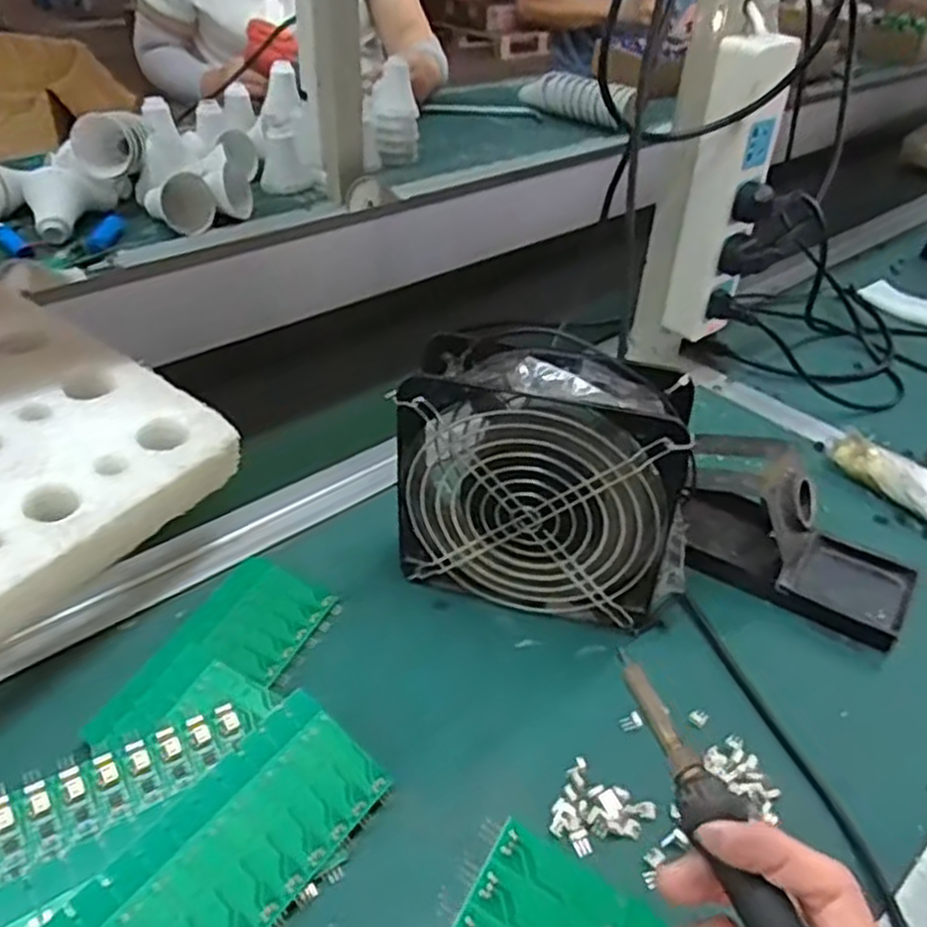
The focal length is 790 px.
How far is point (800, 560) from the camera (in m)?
0.453
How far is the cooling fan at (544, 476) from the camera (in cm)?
44.4
